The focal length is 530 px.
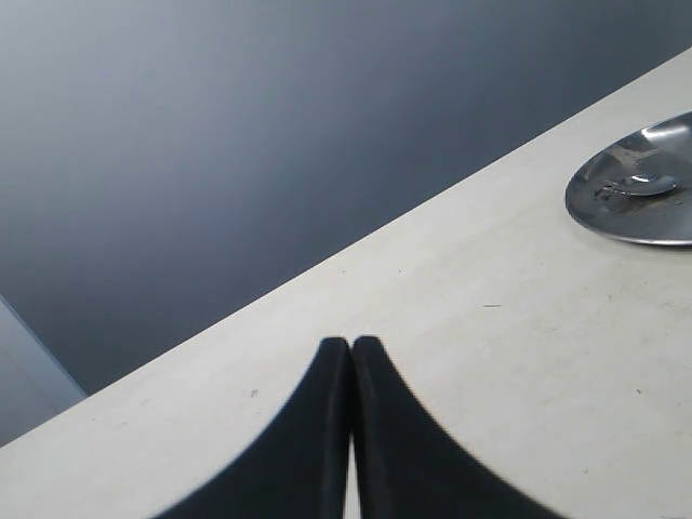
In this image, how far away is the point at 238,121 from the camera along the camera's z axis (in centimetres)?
91.2

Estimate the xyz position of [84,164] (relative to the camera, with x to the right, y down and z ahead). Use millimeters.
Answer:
(-431, -118, 894)

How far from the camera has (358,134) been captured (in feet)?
3.174

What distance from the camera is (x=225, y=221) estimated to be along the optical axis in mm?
967

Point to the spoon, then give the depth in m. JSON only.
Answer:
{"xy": [640, 186], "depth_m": 0.506}

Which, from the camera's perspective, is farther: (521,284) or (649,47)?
(649,47)

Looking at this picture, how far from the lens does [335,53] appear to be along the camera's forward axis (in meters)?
0.919

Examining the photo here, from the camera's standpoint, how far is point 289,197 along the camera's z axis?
38.42 inches

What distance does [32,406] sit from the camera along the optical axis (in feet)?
2.830

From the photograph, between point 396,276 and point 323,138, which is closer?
point 396,276

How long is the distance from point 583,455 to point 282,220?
742mm

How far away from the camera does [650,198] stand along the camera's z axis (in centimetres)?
48.6

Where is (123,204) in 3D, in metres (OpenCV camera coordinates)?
(-0.380, -0.053, 0.925)

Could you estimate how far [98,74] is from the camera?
0.854 metres

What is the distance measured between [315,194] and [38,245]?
0.489 metres

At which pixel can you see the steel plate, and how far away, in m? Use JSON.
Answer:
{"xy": [606, 205], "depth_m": 0.503}

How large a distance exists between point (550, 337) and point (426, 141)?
0.659 meters

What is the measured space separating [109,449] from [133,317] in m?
0.497

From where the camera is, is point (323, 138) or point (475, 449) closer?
point (475, 449)
